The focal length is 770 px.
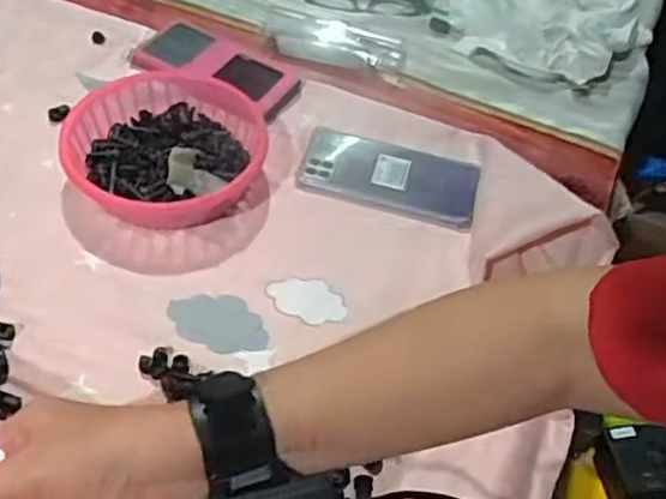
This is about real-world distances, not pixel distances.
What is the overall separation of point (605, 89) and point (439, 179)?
25.6 cm

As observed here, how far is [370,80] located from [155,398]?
1.386 ft

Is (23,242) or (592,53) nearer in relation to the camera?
(23,242)

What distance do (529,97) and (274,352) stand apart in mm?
429

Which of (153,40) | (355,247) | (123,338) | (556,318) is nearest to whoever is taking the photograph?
(556,318)

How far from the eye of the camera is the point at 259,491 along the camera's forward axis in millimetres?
373

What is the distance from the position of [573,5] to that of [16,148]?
1.972ft

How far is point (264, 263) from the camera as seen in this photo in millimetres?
621

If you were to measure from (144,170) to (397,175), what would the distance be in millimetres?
225

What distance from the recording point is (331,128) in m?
0.745

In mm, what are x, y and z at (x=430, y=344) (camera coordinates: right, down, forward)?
(50, 49, 397)

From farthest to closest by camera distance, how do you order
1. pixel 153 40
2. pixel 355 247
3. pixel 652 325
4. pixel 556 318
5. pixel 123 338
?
pixel 153 40
pixel 355 247
pixel 123 338
pixel 556 318
pixel 652 325

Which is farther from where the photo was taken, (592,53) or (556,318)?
(592,53)

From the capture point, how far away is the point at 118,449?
14.34 inches

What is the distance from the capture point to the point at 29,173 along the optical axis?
682mm

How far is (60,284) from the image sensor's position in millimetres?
589

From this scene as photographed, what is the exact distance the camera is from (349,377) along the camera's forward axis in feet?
1.278

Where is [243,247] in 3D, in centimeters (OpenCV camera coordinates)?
(-7.5, -0.2, 63.7)

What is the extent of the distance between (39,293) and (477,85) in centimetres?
49.6

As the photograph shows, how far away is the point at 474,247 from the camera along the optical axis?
2.003 feet

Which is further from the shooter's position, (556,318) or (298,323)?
(298,323)

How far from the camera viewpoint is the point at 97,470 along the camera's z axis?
0.359 meters

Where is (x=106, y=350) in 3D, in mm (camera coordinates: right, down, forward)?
(-166, 74, 560)
